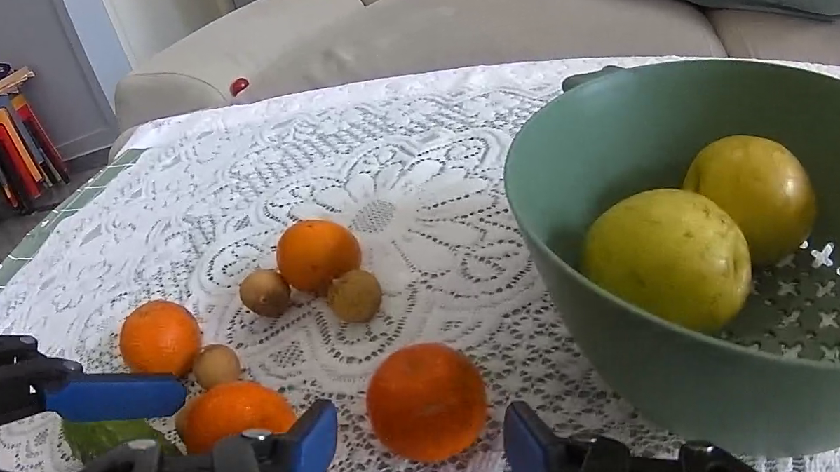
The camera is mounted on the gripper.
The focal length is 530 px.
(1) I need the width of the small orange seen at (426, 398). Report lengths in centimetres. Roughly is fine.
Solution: 4
